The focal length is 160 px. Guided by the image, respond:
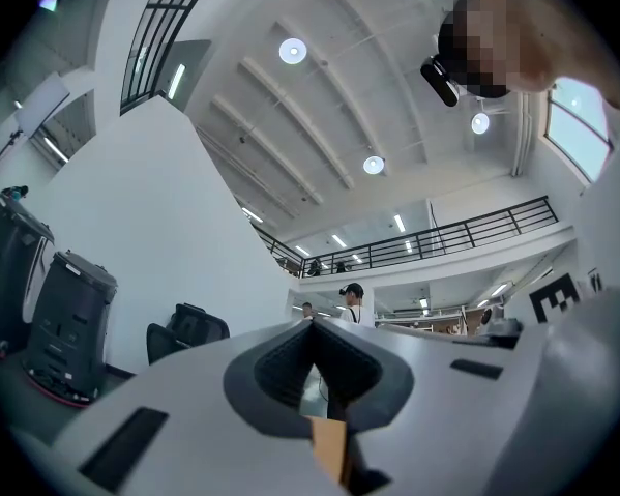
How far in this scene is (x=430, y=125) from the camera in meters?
3.164

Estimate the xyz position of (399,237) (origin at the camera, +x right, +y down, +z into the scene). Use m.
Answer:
(2.647, -0.292, 4.261)

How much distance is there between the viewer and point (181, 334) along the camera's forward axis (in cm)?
58.1

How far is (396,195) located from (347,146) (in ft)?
7.833

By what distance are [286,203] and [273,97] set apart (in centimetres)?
402.1

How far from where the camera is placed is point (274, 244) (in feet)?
16.749

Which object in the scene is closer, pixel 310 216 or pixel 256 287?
pixel 256 287

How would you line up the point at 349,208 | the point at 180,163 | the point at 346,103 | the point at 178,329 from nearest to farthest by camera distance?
the point at 178,329 → the point at 180,163 → the point at 346,103 → the point at 349,208

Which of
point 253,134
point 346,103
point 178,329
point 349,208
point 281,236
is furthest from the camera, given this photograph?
point 281,236

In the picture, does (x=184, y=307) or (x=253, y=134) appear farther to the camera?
(x=253, y=134)

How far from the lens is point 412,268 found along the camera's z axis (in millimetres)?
3457

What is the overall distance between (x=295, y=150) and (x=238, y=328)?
17.257 feet

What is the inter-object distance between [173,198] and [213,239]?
2.611ft

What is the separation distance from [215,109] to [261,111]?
144.6 centimetres

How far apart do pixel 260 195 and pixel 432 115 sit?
6698mm

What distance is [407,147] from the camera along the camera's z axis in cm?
401.9

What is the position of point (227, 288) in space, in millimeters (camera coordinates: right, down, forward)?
(-1166, 577, 2035)

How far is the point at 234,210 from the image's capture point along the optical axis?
2434 mm

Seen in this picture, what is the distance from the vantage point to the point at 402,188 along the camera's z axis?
4754mm

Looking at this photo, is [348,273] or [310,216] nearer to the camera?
[348,273]

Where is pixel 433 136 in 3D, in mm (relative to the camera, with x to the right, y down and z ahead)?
(3827, -3442, 3399)

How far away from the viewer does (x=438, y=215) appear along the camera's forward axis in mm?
4127

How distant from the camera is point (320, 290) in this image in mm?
4927
